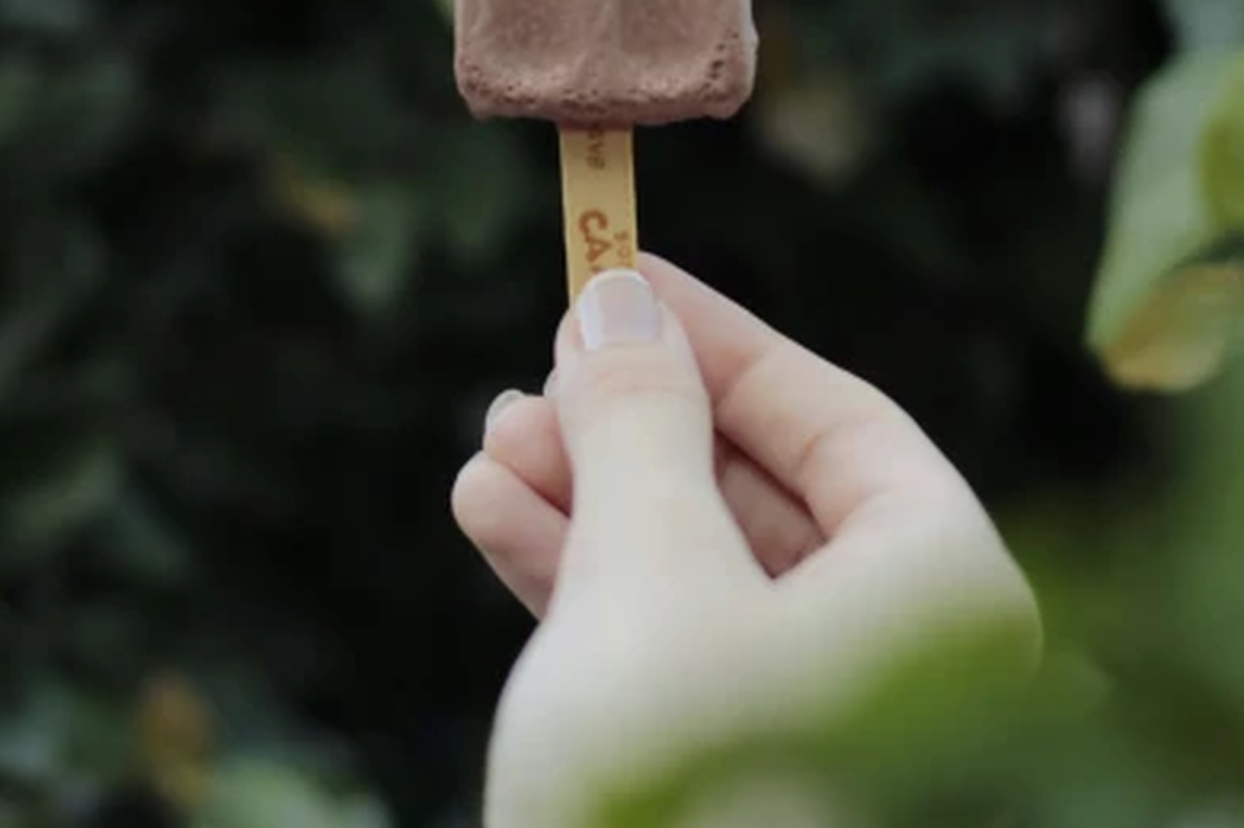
Operator: Grasp planning: width of the wooden popsicle stick?
Robot: 13 mm
